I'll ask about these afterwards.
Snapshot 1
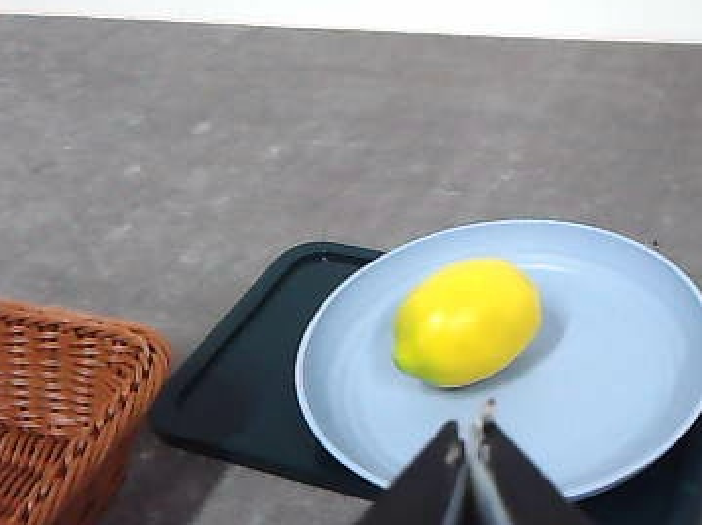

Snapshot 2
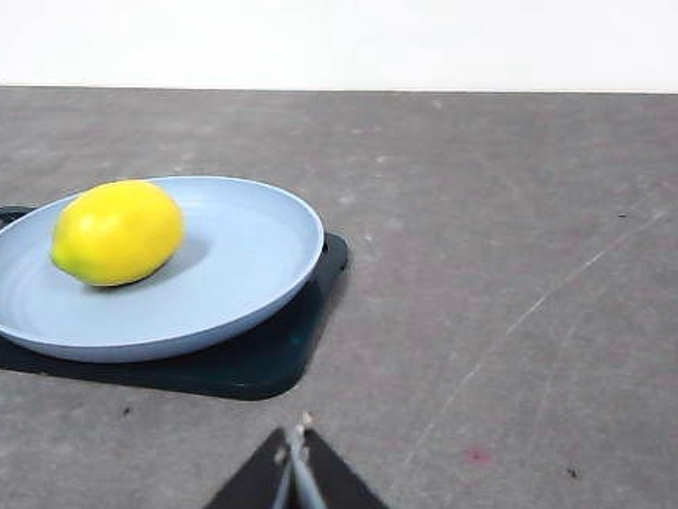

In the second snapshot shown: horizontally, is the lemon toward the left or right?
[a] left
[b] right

[a]

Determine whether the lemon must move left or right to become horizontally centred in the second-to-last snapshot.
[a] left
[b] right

[a]

